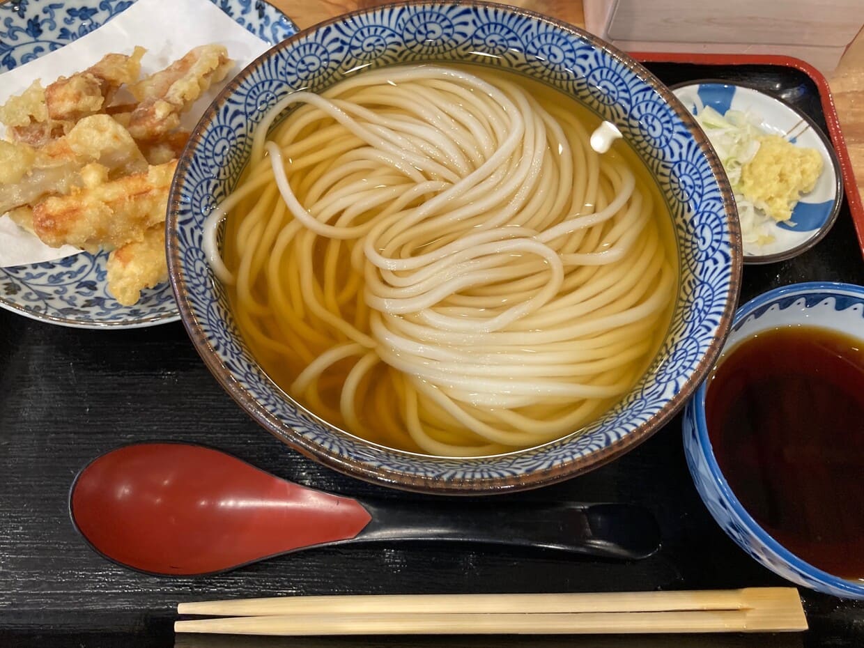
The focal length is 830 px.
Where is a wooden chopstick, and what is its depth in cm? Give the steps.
Pixel: (507, 614)
Opposite edges: (175, 626), (801, 609)
Size in the image = √((801 − 175)² + (626 − 609)²) = 626 px
Real size ≈ 18.7 cm
Distance from the camera = focal length × real size / size in the image = 830 × 18.7 / 626 = 24.8 cm
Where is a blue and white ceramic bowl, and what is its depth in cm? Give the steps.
Pixel: (796, 134)
Opposite edges: (727, 82), (821, 240)
Size in the image = √((821 − 727)² + (240 − 82)²) = 184 px
Real size ≈ 7.2 cm
Distance from the camera = focal length × real size / size in the image = 830 × 7.2 / 184 = 32.5 cm
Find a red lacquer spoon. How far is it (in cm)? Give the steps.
Pixel: (294, 517)
Opposite edges: (69, 504), (657, 534)
Size in the image = √((657 − 69)² + (534 − 504)²) = 589 px
Real size ≈ 18.5 cm
Distance from the camera = focal length × real size / size in the image = 830 × 18.5 / 589 = 26.1 cm
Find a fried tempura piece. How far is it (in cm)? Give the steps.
Pixel: (105, 209)
Opposite edges: (35, 230), (168, 188)
Size in the image = √((168 − 35)² + (230 − 188)²) = 139 px
Real size ≈ 4.8 cm
Distance from the camera = focal length × real size / size in the image = 830 × 4.8 / 139 = 28.7 cm
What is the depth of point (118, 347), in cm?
29.3
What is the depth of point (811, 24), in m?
0.37
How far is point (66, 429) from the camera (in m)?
0.28
